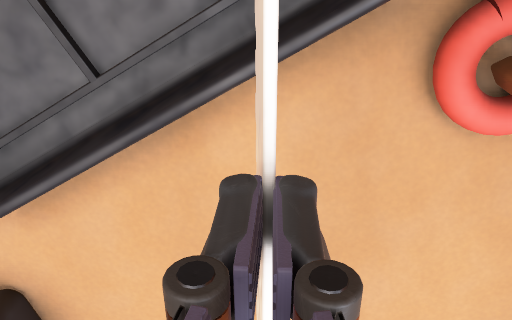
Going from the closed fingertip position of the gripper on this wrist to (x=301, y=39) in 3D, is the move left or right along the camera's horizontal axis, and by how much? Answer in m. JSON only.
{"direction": "right", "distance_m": 0.021}

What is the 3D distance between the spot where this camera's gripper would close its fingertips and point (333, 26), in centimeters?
14.6

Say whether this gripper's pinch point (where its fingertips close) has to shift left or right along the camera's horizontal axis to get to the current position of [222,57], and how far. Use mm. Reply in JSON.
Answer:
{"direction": "left", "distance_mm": 25}

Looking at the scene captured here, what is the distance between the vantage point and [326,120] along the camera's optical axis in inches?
12.77

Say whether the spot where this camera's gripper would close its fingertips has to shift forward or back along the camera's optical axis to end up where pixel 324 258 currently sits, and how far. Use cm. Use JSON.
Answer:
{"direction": "back", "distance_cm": 2.6}

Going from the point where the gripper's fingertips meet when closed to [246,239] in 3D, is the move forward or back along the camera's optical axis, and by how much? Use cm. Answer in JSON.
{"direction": "back", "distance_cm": 2.2}

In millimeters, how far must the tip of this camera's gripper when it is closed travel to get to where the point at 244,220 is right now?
18

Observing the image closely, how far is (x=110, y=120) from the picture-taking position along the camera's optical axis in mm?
323

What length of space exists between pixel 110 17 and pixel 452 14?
219mm

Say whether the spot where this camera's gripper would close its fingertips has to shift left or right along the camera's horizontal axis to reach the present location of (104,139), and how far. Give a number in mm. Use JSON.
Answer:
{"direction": "left", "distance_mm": 101}

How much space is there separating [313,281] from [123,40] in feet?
0.81

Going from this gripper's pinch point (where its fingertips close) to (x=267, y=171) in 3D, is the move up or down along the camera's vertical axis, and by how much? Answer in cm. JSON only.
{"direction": "up", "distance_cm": 1.8}

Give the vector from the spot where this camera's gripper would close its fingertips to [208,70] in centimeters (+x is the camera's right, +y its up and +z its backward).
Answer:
(-3.4, 8.0, -16.0)

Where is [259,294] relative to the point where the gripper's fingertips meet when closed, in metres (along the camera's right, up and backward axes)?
(-0.002, -0.033, -0.048)

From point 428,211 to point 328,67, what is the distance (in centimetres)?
14.4

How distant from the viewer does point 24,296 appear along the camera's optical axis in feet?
1.37

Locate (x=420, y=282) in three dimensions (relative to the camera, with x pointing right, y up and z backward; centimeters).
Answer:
(14.2, -10.6, -38.9)

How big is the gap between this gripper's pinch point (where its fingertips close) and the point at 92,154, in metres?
0.19

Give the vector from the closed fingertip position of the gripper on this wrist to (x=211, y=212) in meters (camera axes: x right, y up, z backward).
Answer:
(-0.039, -0.021, -0.232)

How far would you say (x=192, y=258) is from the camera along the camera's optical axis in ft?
0.34
